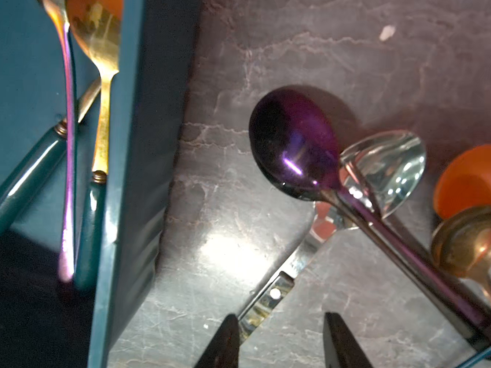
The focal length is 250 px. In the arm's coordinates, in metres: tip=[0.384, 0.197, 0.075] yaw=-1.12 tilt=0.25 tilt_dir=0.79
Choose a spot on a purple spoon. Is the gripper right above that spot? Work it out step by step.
Purple spoon: pixel (295, 142)
Where the gripper would land: (290, 252)
Offset right in the image ≈ 0.002 m
Offset up in the image ≈ 0.064 m
Image right, in the arm's axes = (cos(yaw), sin(yaw)) = (cos(-1.12), sin(-1.12)) = (0.436, -0.900)
Image up, in the arm's axes = (-sin(yaw), cos(yaw)) = (0.900, 0.436)
Move = offset right × image right + offset up × image up = 0.002 × (0.436, -0.900) + 0.064 × (0.900, 0.436) = (0.058, 0.026) m
Goal = tip + move = (0.384, 0.197) + (0.058, 0.026) = (0.442, 0.223) m
Distance to move = √(0.058² + 0.026²) = 0.064 m
Lined up (within 0.02 m)? 0.064 ≥ 0.02, so no
